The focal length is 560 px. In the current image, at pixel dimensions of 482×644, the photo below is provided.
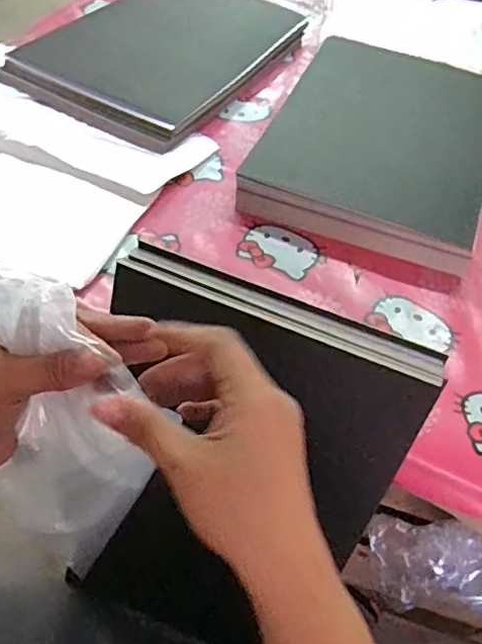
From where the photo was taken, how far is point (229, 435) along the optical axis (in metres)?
0.265

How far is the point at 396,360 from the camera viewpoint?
404 millimetres

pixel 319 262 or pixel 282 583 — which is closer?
pixel 282 583

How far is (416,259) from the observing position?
0.591 m

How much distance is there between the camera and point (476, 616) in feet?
2.955

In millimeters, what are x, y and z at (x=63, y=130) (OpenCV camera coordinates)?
(-212, -224, 694)

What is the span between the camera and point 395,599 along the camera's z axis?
930mm

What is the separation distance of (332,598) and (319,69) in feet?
2.272

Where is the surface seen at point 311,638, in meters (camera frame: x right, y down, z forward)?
(0.035, 0.155, 0.262)

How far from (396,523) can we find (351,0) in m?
0.854

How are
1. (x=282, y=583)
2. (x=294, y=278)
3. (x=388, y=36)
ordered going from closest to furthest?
(x=282, y=583) < (x=294, y=278) < (x=388, y=36)

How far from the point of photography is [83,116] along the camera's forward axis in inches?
27.89

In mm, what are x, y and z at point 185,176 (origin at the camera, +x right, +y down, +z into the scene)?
(-63, -162, 657)

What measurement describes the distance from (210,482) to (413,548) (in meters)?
0.746

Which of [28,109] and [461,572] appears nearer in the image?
[28,109]

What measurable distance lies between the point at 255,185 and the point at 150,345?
33.8 cm

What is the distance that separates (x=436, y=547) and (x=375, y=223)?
0.560 m

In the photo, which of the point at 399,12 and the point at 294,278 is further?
the point at 399,12

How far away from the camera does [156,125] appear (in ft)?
2.259

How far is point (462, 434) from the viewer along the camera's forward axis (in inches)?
18.12

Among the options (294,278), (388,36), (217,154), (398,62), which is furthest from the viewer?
(388,36)

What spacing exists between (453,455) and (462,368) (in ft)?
0.318

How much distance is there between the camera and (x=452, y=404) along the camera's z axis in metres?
0.481
